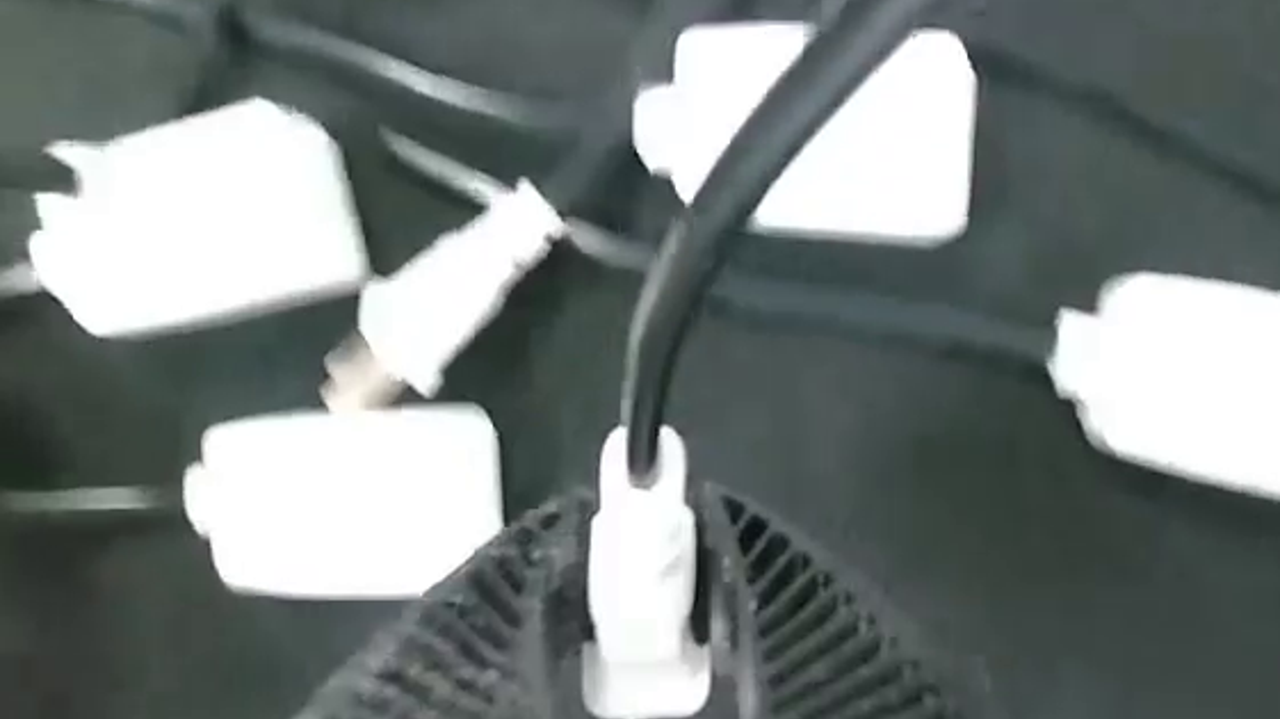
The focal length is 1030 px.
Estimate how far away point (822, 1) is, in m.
0.197
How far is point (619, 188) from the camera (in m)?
0.202
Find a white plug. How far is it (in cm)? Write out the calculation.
Pixel: (644, 619)
Edge pixels: (589, 574), (697, 574)
Span in the image = 697 - 589 = 108 px
Physical span: about 1.2 cm
Distance = focal length * physical span / span in the image = 1030 * 1.2 / 108 = 11.4 cm
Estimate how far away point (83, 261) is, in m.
0.187
